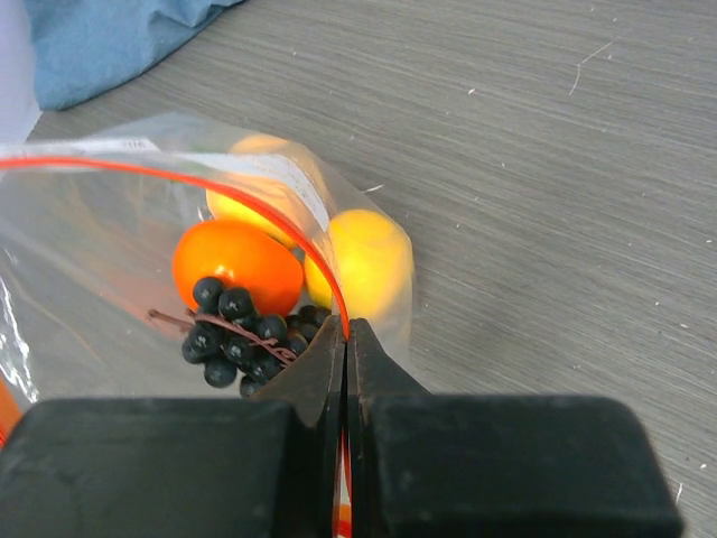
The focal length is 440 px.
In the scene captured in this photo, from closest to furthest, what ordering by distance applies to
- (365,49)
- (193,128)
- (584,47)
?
(584,47), (365,49), (193,128)

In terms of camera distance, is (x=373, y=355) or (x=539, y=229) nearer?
(x=373, y=355)

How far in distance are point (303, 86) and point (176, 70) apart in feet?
0.523

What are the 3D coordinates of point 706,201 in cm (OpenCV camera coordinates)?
(25.6, -5.3, 31.5)

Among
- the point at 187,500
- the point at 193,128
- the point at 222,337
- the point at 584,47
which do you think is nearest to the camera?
the point at 187,500

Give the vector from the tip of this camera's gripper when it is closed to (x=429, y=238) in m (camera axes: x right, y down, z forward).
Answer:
(0.066, -0.047, 0.215)

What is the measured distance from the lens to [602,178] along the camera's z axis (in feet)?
1.109

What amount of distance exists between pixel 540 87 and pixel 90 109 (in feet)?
1.581

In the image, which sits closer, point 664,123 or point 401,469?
point 401,469

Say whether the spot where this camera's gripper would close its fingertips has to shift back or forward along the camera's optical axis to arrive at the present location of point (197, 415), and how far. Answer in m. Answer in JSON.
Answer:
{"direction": "back", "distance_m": 0.115}

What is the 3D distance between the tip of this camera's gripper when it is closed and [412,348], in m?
0.208

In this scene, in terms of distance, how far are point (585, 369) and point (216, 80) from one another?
43.9 centimetres

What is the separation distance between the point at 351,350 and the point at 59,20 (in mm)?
608

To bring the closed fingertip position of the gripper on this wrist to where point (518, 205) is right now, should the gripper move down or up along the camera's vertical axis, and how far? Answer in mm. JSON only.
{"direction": "up", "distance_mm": 72}

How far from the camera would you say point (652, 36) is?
35.2 cm

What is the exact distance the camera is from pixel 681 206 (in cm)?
31.9

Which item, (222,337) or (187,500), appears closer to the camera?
(187,500)

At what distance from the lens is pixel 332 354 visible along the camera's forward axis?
0.107 m

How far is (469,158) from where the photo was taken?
1.213 feet

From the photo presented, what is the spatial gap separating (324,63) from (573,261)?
295 millimetres

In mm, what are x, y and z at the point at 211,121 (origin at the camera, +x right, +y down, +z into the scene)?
(-146, -157, 451)

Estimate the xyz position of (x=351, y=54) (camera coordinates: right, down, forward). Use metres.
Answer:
(-0.001, -0.213, 0.424)

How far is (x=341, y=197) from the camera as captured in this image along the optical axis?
38.8 centimetres

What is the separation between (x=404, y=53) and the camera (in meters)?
0.409

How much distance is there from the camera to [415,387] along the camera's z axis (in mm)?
86

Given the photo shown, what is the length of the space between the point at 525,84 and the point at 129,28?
42.3 centimetres

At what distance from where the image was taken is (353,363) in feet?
0.334
